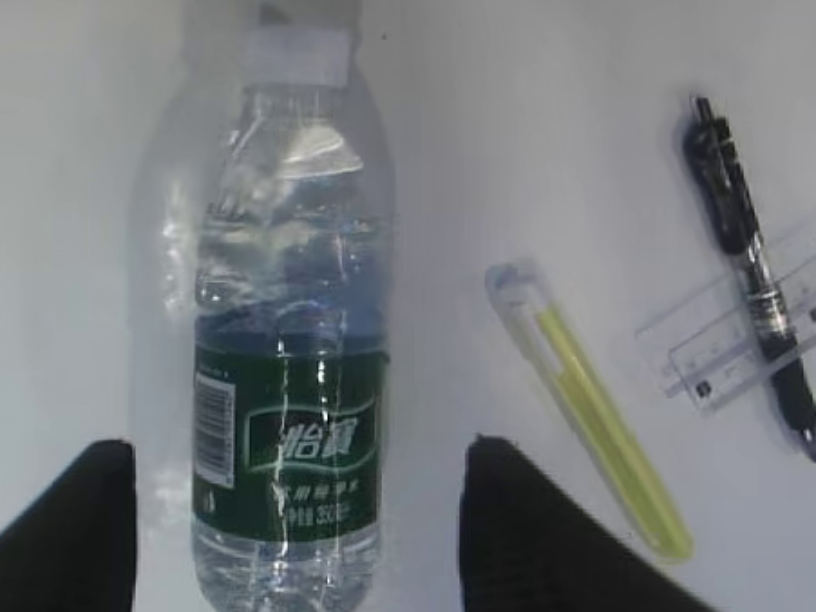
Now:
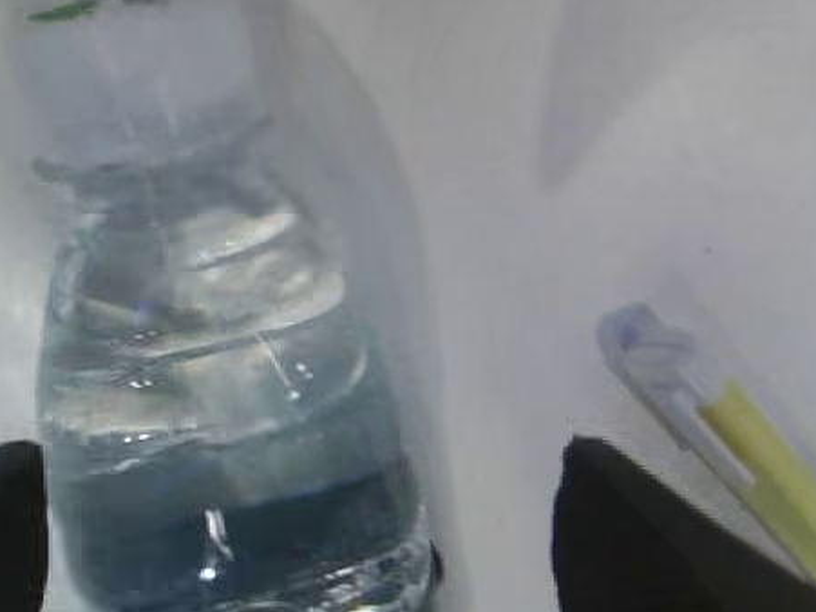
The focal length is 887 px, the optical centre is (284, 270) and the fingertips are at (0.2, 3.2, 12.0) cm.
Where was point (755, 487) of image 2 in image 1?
[562, 375]
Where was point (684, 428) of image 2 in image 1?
[526, 329]
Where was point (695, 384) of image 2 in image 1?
[535, 301]
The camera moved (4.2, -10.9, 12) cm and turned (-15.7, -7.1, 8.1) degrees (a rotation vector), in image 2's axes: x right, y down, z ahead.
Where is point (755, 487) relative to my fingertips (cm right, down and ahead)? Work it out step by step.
Match in image 1: (562, 375)
Lens distortion: small
Corrected for the turn = (562, 375) rotated by (15.7, 7.1, -8.1) degrees = (688, 79)
Disparity in y = 79 - 487 = -408 px
Pixels from centre = 79 - 270 = -191 px
Depth = (focal length * move down - pixels from centre * move ahead) / disparity = (887 * (-10.9) - (-191) * 12) / (-408) = (-9668.3 - (-2292)) / (-408) = -7376.3 / (-408) = 18.1 cm
Right of the camera = (x - centre x) * depth / focal length = (755 - 284) * 18.1 / 887 = 9.6 cm
Down from the camera = (y - centre y) * depth / focal length = (487 - 270) * 18.1 / 887 = 4.4 cm
Offset = (right, down, depth) - fingertips = (9.6, 4.4, 18.1) - (0.2, 3.2, 12.0) = (9.4, 1.2, 6.1) cm
Between the fingers? no
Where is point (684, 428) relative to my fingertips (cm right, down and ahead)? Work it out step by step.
Match in image 1: (526, 329)
Lens distortion: small
Corrected for the turn = (526, 329) rotated by (15.7, 7.1, -8.1) degrees = (646, 35)
Disparity in y = 35 - 428 = -393 px
Pixels from centre = 35 - 270 = -235 px
Depth = (focal length * move down - pixels from centre * move ahead) / disparity = (887 * (-10.9) - (-235) * 12) / (-393) = (-9668.3 - (-2820)) / (-393) = -6848.3 / (-393) = 17.4 cm
Right of the camera = (x - centre x) * depth / focal length = (684 - 284) * 17.4 / 887 = 7.8 cm
Down from the camera = (y - centre y) * depth / focal length = (428 - 270) * 17.4 / 887 = 3.1 cm
Offset = (right, down, depth) - fingertips = (7.8, 3.1, 17.4) - (0.2, 3.2, 12.0) = (7.6, -0.1, 5.4) cm
Between the fingers? no
